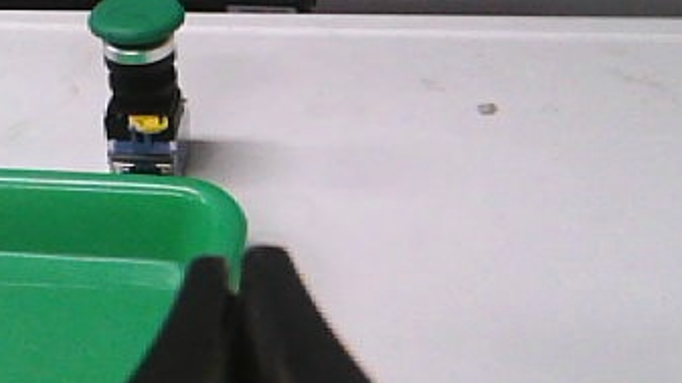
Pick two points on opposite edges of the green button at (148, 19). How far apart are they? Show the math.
Actual span ~ 3.7 cm
Edges: (90, 19), (183, 19)
Span in pixels = 183 - 90 = 93 px
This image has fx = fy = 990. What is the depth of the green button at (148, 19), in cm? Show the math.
Depth = focal length * actual span / span in pixels = 990 * 3.7 / 93 = 39.4 cm
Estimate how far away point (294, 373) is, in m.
0.084
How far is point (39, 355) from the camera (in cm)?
34.2
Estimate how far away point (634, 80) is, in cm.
47.9
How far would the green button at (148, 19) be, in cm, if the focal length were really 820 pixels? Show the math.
Depth = focal length * actual span / span in pixels = 820 * 3.7 / 93 = 32.6 cm
